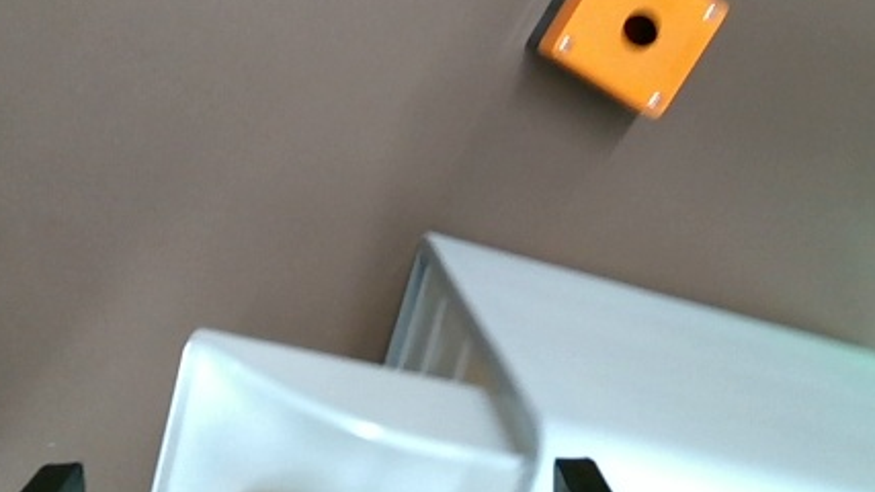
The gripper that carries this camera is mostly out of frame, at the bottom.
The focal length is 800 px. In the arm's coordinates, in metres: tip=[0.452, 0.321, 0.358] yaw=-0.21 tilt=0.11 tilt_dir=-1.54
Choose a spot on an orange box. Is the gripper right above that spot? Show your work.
Orange box: at (634, 27)
Going straight down, the gripper lands at: (335, 158)
Error right in the picture ≈ 0.172 m
Error up in the picture ≈ 0.082 m
Picture right, in the arm's axes = (cos(yaw), sin(yaw)) = (cos(-0.21), sin(-0.21)) = (0.978, -0.208)
Picture up, in the arm's axes = (-sin(yaw), cos(yaw)) = (0.208, 0.978)
Move = error right × picture right + error up × picture up = 0.172 × (0.978, -0.208) + 0.082 × (0.208, 0.978) = (0.185, 0.044) m
Target = tip + move = (0.452, 0.321) + (0.185, 0.044) = (0.637, 0.365) m
Distance to move = √(0.185² + 0.044²) = 0.190 m
Lined up (within 0.02 m)? 0.190 ≥ 0.02, so no
